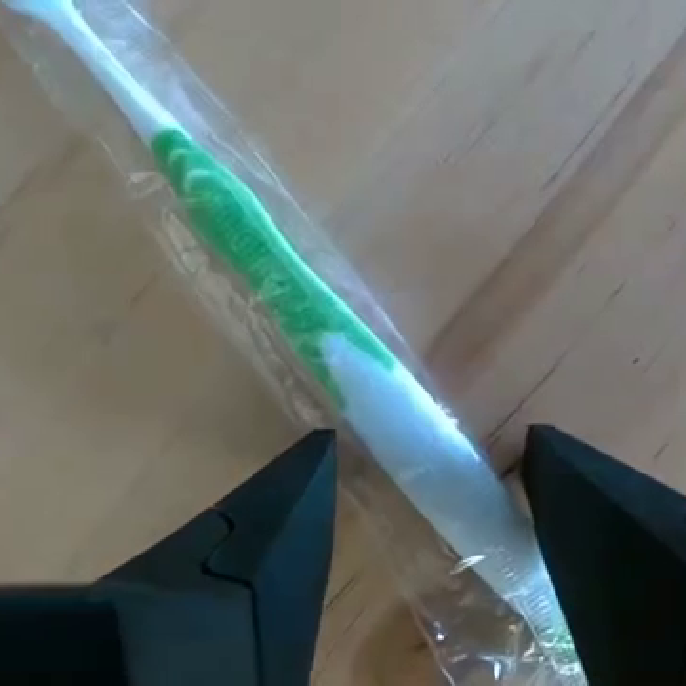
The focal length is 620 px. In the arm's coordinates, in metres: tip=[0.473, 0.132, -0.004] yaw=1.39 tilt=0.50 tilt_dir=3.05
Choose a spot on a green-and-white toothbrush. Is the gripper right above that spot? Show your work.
Green-and-white toothbrush: pixel (267, 269)
Where the gripper would land: (443, 446)
Offset right in the picture ≈ -0.026 m
Offset up in the picture ≈ 0.028 m
Picture right, in the arm's axes = (cos(yaw), sin(yaw)) = (cos(1.39), sin(1.39)) = (0.180, 0.984)
Picture up, in the arm's axes = (-sin(yaw), cos(yaw)) = (-0.984, 0.180)
Move = offset right × picture right + offset up × picture up = -0.026 × (0.180, 0.984) + 0.028 × (-0.984, 0.180) = (-0.032, -0.021) m
Goal = tip + move = (0.473, 0.132) + (-0.032, -0.021) = (0.441, 0.111) m
Length of the move = √((-0.032)² + (-0.021)²) = 0.038 m
Lined up (within 0.02 m)? 0.038 ≥ 0.02, so no
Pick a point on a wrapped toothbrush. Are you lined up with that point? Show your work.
Wrapped toothbrush: pixel (305, 353)
Where the gripper would land: (443, 446)
Offset right in the picture ≈ -0.021 m
Offset up in the picture ≈ 0.015 m
Picture right, in the arm's axes = (cos(yaw), sin(yaw)) = (cos(1.39), sin(1.39)) = (0.180, 0.984)
Picture up, in the arm's axes = (-sin(yaw), cos(yaw)) = (-0.984, 0.180)
Move = offset right × picture right + offset up × picture up = -0.021 × (0.180, 0.984) + 0.015 × (-0.984, 0.180) = (-0.019, -0.018) m
Goal = tip + move = (0.473, 0.132) + (-0.019, -0.018) = (0.454, 0.114) m
Length of the move = √((-0.019)² + (-0.018)²) = 0.026 m
Lined up (within 0.02 m)? 0.026 ≥ 0.02, so no
